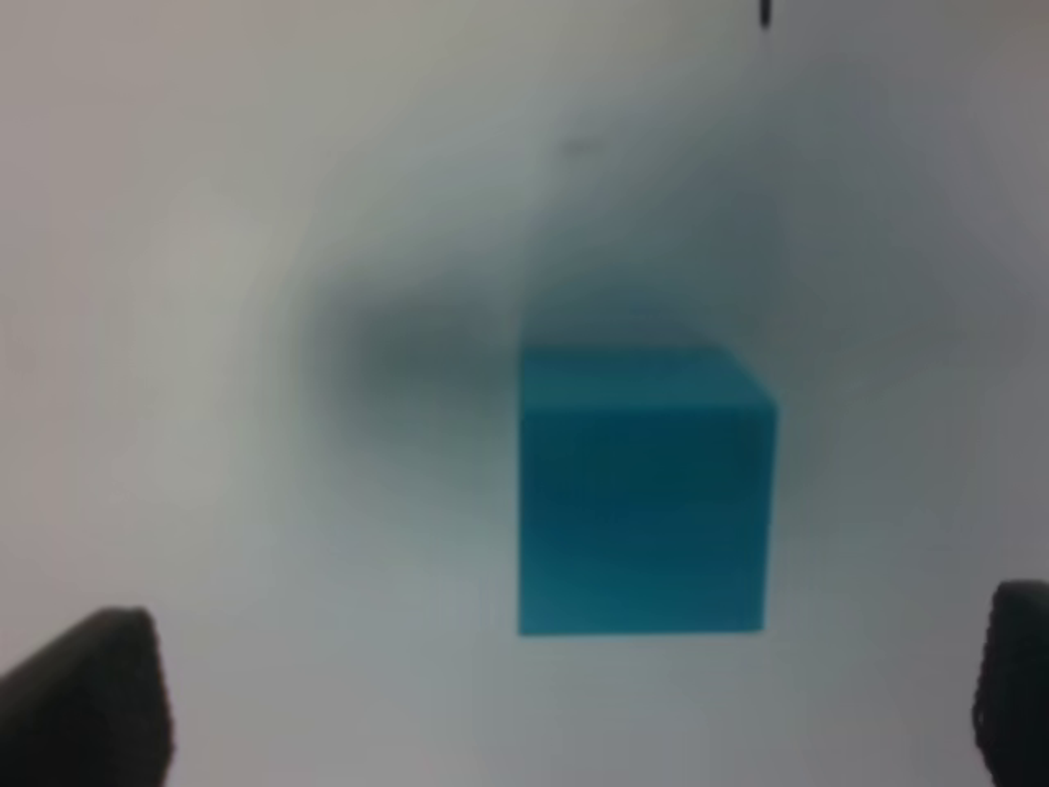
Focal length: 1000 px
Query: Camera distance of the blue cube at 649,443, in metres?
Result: 0.163
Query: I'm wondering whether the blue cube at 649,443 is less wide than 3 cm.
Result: no
